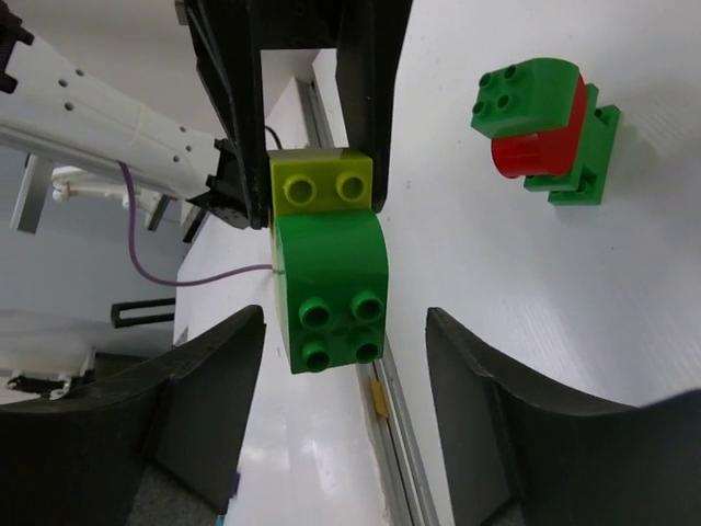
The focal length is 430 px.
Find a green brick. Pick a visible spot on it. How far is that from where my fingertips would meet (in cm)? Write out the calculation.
Where the fingertips would meet: pixel (343, 315), depth ≈ 14.9 cm
Green brick: pixel (524, 98), depth ≈ 21.0 cm
Ahead = object depth − fingertip depth = 21.0 − 14.9 = 6.1 cm
Right of the fingertips ≈ 8.6 cm
Down from the fingertips ≈ -9.9 cm
Straight-line distance = √(ahead² + right² + down²) = √(6.1² + 8.6² + (-9.9)²) = 14.5 cm
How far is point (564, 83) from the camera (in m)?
0.20
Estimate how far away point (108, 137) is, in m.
0.41
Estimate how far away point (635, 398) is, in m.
0.23
